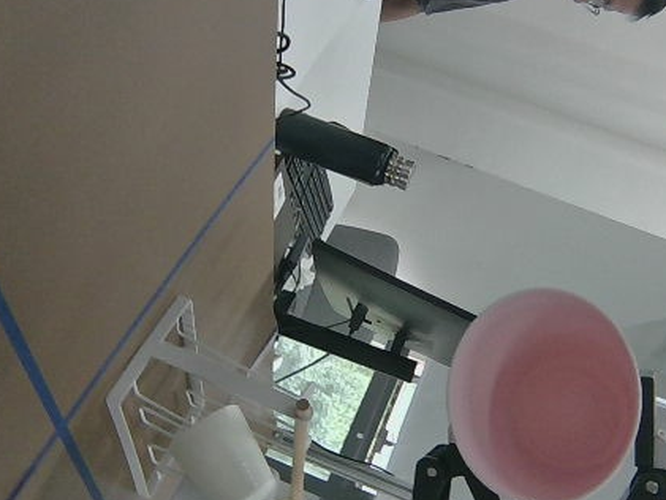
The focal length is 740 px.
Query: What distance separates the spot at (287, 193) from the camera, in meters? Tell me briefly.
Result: The spot at (287, 193) sits 1.122m from the camera.
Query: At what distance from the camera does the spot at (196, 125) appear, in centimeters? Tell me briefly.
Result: The distance from the camera to the spot at (196, 125) is 66.1cm.
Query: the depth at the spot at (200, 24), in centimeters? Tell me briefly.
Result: Relative to the camera, the spot at (200, 24) sits at a depth of 59.6cm.
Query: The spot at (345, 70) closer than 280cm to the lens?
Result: Yes
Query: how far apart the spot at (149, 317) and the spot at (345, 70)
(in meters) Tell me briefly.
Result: The segment joining the spot at (149, 317) and the spot at (345, 70) has a length of 0.846m.
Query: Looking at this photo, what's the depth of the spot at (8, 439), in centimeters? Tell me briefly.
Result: Along the camera's viewing axis, the spot at (8, 439) is 55.6cm out.
